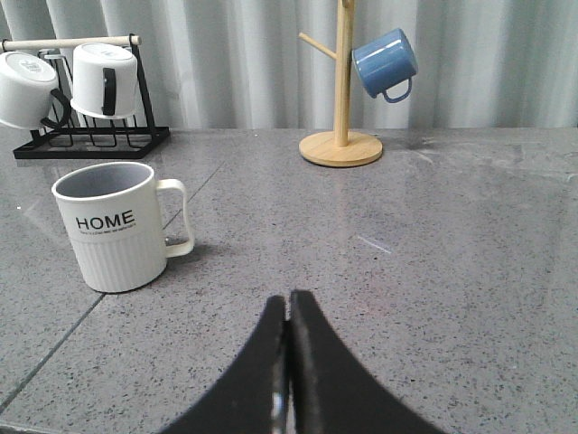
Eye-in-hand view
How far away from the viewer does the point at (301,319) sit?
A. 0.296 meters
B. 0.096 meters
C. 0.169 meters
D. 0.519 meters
B.
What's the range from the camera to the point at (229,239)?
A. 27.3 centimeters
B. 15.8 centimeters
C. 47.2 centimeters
C.
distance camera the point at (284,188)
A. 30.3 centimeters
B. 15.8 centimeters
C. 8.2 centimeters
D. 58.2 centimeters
D.
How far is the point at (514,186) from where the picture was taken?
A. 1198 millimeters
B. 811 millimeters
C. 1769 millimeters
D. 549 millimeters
D.
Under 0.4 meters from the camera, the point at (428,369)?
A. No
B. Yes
B.
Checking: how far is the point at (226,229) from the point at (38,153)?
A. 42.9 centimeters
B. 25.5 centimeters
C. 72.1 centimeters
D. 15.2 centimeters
A.
